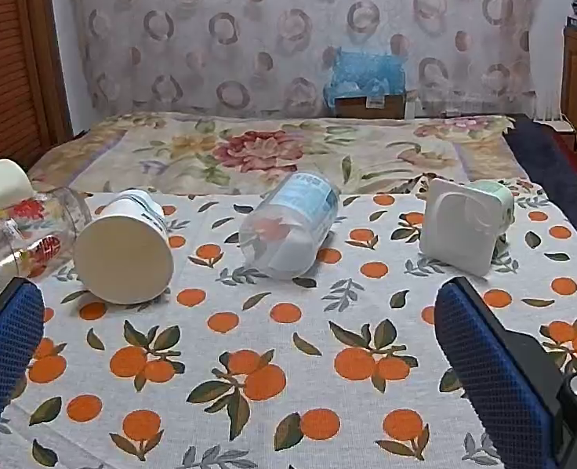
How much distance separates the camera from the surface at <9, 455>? 0.21 m
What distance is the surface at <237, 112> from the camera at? 2.29 m
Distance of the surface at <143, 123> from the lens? 1.54 m
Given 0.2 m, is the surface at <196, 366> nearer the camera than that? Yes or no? No
